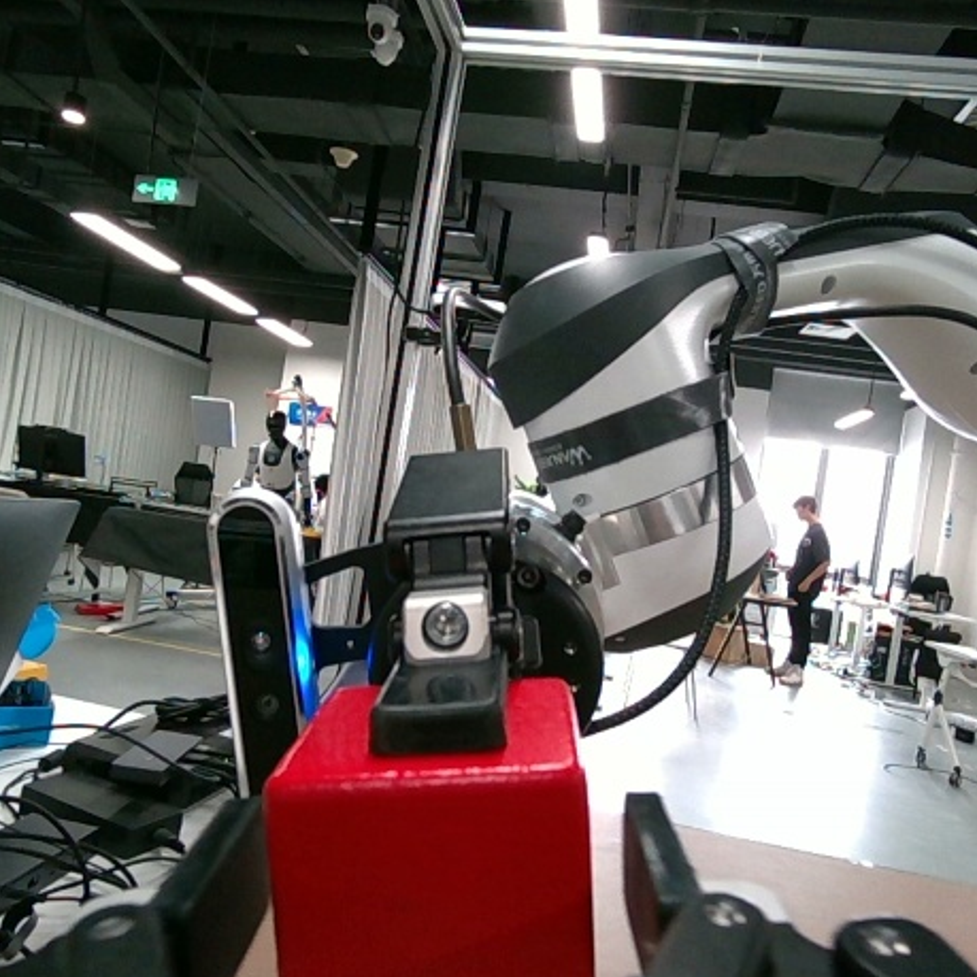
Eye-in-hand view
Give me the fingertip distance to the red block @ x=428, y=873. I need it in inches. Approximately 1 in.
